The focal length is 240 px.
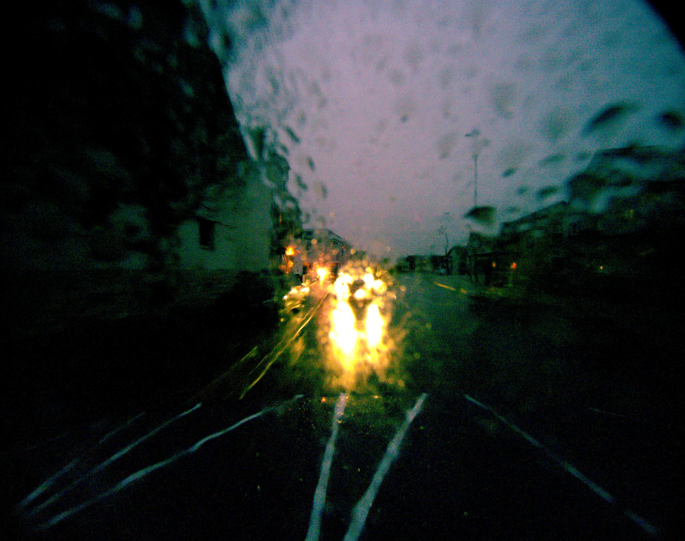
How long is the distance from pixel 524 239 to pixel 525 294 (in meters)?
40.0

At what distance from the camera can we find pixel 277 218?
60.4 ft

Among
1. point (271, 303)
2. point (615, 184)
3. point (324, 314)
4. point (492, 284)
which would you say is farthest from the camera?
point (615, 184)

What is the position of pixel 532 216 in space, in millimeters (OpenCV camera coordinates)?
(36335, -10968, 46317)

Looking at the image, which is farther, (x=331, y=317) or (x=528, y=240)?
(x=528, y=240)

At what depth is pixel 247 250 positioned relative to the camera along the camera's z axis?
16200 mm

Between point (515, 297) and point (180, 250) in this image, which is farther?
point (515, 297)

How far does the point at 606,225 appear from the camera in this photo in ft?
74.5

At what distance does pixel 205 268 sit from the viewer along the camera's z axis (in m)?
9.31

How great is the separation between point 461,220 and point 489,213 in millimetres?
1313

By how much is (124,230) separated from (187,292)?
283cm

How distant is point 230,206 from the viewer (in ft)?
10.2

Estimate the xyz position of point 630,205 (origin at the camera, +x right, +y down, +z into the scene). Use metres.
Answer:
(24.12, -5.71, 20.26)

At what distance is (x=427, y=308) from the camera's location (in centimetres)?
962

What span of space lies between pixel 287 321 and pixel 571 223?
35.0 meters

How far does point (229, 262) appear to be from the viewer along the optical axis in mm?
10976

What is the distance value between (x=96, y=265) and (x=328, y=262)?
61166 mm

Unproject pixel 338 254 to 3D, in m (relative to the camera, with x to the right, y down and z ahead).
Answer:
(-1.49, -5.11, 66.39)

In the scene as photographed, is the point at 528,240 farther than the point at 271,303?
Yes

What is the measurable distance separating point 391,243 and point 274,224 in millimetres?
10044

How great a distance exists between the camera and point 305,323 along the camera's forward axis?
754 cm

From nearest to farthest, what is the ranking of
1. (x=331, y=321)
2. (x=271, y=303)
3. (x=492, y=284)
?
(x=271, y=303), (x=331, y=321), (x=492, y=284)

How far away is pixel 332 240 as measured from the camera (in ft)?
218
